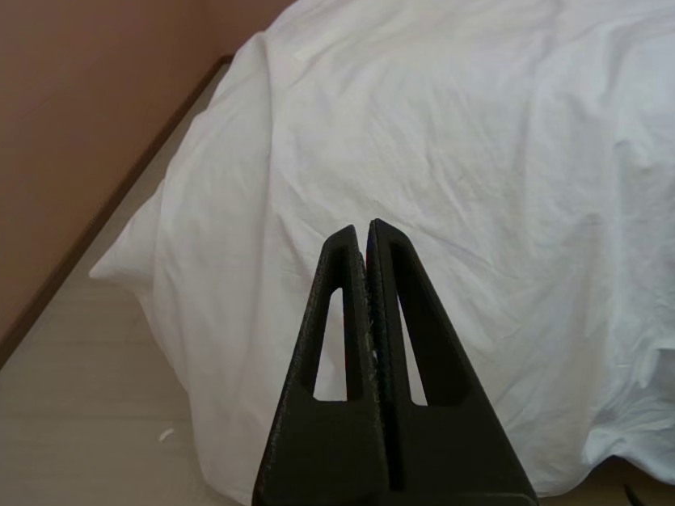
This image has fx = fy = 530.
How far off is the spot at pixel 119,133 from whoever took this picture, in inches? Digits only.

67.0

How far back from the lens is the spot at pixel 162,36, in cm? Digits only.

205.8

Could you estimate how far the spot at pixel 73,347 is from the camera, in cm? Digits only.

114.6

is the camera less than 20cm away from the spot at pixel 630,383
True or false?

False.

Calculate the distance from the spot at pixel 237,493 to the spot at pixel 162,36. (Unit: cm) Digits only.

189.4

